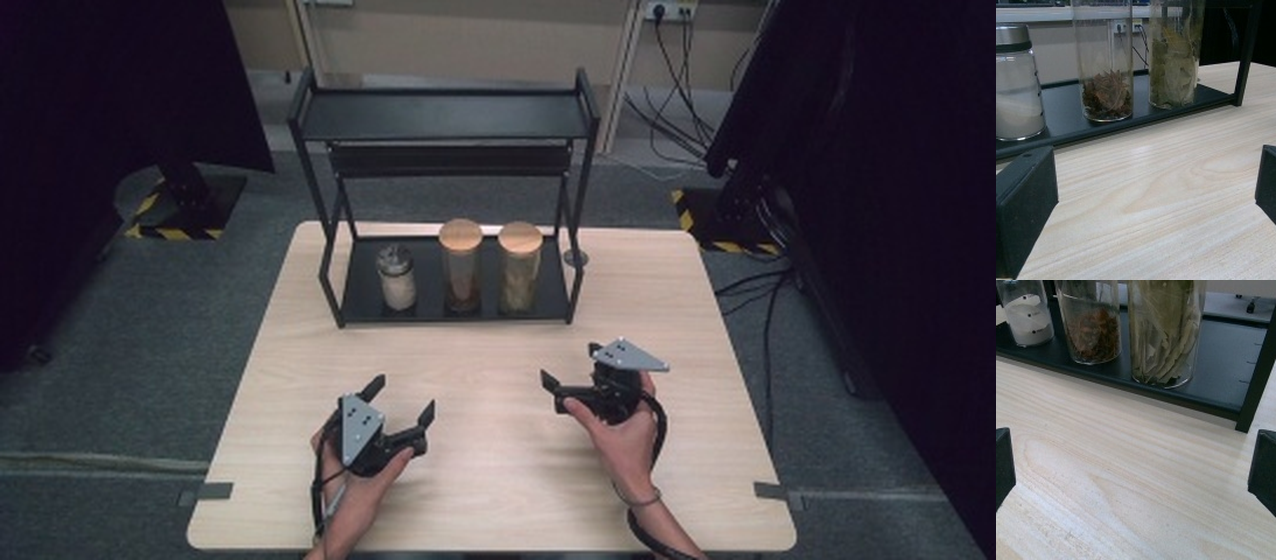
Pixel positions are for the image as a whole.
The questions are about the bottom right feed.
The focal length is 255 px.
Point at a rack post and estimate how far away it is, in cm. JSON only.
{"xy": [1268, 355], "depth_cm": 16.2}
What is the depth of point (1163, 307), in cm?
19.9
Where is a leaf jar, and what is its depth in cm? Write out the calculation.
Pixel: (1165, 329)
Endpoints: (1129, 334), (1198, 334)
Span in the image = 1198 - 1129 = 69 px
Real span: about 6.0 cm
Depth = focal length * real span / span in the image = 255 * 6.0 / 69 = 22.2 cm
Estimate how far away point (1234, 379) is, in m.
0.246
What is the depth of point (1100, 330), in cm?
27.2
